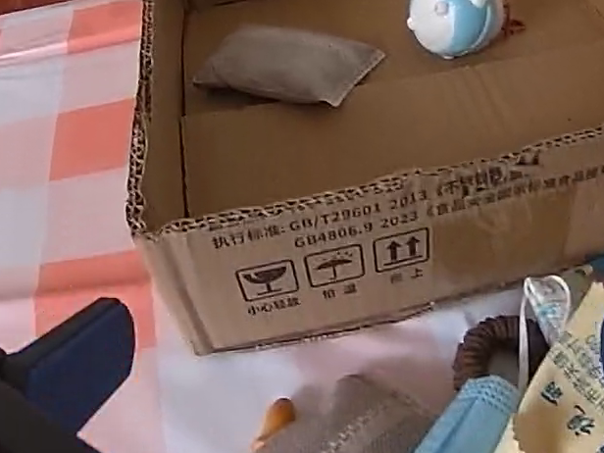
A person facing the same way as the camera: which side of the blue-white ball toy is the grey pouch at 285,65 on for them, left or right? left
Scanning this image left to right, as in English, would you reach the blue-white ball toy after or before the centre? after
If someone looks at this photo as it is, which side, right or left, should they search for the box at 547,149? right
